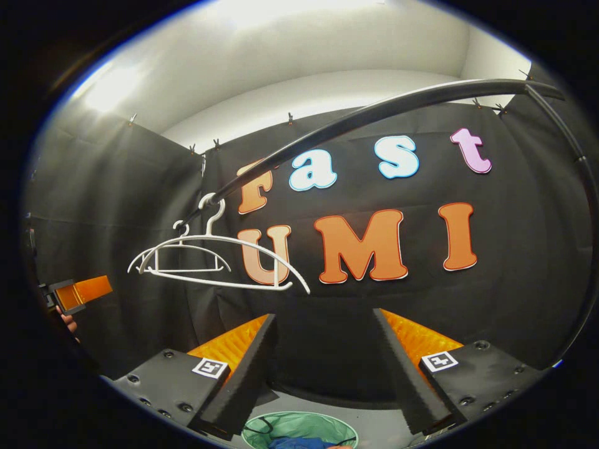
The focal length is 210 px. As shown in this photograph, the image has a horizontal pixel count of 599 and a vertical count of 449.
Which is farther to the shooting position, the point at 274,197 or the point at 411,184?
the point at 274,197

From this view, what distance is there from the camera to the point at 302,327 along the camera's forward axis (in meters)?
0.84

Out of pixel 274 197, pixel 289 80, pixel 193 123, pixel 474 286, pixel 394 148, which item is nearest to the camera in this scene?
pixel 474 286

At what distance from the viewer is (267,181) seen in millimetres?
1074

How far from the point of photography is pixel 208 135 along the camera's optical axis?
6.768 ft

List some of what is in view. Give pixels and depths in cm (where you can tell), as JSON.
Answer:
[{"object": "hangers", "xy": [217, 241]}, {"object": "rail", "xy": [354, 121], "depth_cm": 16.0}, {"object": "green laundry hamper", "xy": [307, 426]}]

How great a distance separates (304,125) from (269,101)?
1.22 meters

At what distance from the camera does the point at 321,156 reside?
0.98 meters

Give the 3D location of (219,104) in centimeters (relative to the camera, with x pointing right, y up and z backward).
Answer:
(-116.6, 190.2, -218.4)

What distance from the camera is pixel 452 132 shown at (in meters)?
0.73

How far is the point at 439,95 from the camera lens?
100mm

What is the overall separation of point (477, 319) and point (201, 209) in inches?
44.75

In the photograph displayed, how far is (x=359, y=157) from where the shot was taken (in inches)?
35.43

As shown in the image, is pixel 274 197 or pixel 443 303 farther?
pixel 274 197

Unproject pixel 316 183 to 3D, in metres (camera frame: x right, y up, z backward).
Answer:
(0.081, 0.226, -0.956)

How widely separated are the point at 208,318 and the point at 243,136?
4.558 feet

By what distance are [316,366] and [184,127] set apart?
3.56 m

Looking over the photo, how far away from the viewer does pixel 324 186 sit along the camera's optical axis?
3.071 ft
